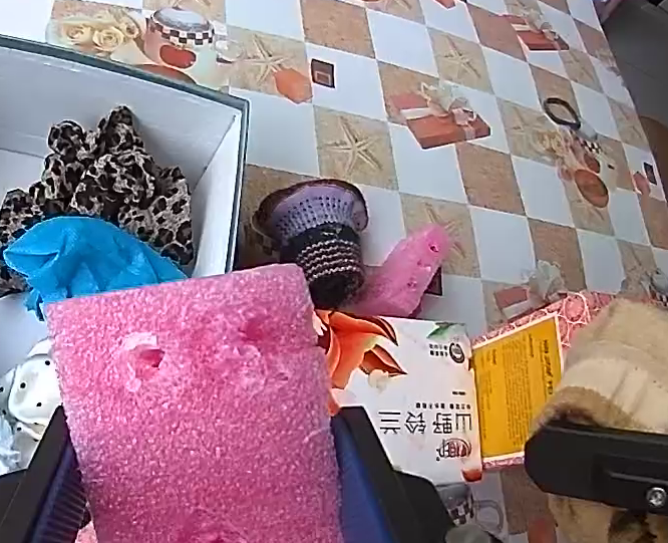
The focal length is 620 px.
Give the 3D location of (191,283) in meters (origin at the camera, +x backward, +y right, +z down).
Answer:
(-0.106, -0.025, 0.002)

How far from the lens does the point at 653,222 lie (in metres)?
0.62

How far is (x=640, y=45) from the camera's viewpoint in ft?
6.65

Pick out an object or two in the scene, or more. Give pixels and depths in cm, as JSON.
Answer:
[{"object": "grey box", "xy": [63, 54], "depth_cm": 26.3}, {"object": "leopard scrunchie", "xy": [114, 185], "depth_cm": 29.0}, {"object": "purple knit cup", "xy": [318, 231], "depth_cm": 35.5}]

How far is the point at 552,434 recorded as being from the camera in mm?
144

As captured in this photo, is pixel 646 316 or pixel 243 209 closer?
pixel 646 316

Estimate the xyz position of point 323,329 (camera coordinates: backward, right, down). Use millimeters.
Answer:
(-311, -5, 29)

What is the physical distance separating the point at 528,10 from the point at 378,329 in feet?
1.70

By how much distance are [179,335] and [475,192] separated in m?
0.43

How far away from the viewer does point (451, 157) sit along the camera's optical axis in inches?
19.63

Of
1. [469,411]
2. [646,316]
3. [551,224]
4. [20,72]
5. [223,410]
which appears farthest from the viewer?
[551,224]

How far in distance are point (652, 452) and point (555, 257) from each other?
0.41 meters

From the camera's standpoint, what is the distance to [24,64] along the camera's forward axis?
0.27 m

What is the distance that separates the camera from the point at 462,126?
0.52m

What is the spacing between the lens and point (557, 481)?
0.14 m

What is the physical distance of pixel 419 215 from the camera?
45.8cm

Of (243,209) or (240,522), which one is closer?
(240,522)

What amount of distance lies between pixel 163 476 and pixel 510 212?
0.45 meters
